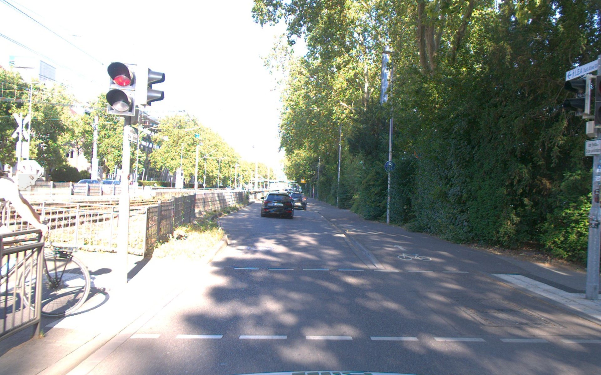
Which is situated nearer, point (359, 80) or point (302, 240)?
point (302, 240)

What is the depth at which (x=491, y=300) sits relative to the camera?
7418 mm

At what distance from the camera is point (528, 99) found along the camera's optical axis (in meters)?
12.1

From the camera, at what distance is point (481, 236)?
14.2 m

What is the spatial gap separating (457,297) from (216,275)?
13.7ft

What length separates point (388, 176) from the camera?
27613mm

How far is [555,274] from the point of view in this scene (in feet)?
32.9

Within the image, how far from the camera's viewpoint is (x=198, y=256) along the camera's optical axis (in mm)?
10892

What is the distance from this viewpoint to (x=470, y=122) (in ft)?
49.2

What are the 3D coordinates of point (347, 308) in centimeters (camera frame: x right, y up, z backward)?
(56, -157, -669)

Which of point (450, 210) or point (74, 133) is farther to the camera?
point (74, 133)

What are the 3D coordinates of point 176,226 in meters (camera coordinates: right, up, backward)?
(-3.88, -1.21, -15.24)

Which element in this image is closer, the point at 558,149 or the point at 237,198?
the point at 558,149

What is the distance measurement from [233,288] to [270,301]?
959 mm

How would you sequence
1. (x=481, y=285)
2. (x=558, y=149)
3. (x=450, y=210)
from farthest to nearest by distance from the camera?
(x=450, y=210), (x=558, y=149), (x=481, y=285)

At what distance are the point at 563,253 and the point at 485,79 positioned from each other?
5045mm

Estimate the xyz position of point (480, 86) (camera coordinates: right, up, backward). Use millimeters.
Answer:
(4861, 2612, -14051)

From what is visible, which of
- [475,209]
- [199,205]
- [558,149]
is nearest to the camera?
[558,149]

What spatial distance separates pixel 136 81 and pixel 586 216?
9.66 metres

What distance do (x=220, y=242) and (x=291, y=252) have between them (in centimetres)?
193

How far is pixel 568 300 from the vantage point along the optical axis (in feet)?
24.4

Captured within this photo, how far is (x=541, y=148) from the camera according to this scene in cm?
1398

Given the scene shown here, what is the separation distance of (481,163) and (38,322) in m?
12.7
